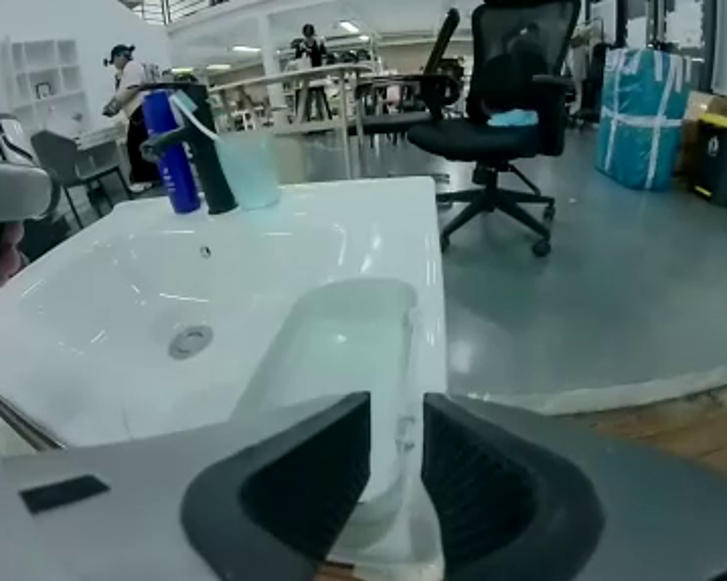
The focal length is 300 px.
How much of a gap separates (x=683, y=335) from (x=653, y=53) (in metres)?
1.595

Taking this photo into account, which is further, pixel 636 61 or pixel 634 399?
pixel 636 61

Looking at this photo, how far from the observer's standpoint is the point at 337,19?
4.206 metres

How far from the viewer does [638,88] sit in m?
1.085

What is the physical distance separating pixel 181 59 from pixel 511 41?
6.679m

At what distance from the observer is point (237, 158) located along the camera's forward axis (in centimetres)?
34.9

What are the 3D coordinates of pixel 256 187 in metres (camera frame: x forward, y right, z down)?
(0.375, -0.141, -0.130)

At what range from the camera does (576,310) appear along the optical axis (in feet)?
2.603

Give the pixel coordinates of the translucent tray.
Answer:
[335,359]

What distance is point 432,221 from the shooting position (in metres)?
0.306

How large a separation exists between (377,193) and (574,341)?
0.693 meters

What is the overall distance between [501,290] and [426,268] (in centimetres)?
77.8

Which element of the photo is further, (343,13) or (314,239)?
(343,13)

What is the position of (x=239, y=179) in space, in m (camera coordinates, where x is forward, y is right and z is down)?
(0.370, -0.163, -0.139)

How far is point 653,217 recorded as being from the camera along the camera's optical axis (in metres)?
1.119

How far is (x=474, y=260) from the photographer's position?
3.488ft

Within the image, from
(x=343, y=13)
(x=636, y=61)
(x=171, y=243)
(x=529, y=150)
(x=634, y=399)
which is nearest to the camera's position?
(x=171, y=243)

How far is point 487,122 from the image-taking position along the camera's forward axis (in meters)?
1.078
